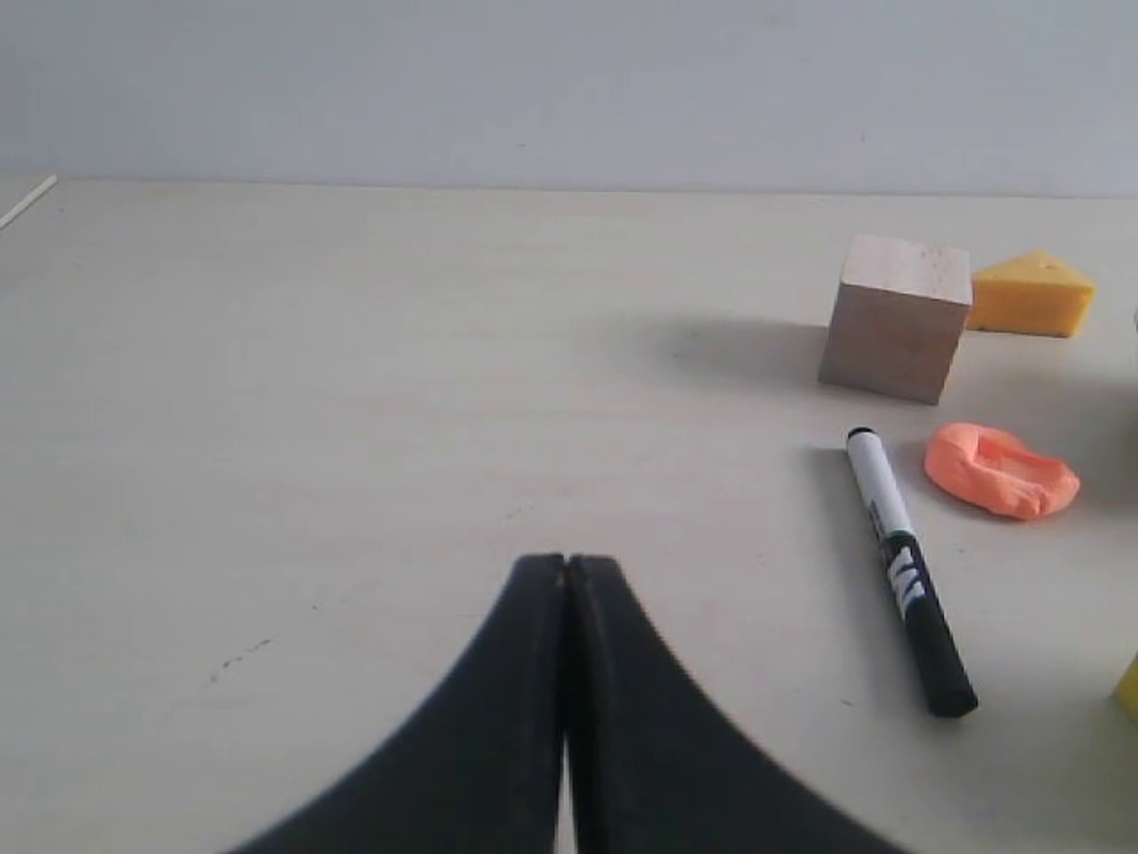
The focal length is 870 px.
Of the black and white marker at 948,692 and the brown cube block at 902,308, the brown cube block is taller.
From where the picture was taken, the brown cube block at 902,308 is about 43 cm away.
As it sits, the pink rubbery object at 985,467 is 2 cm tall.
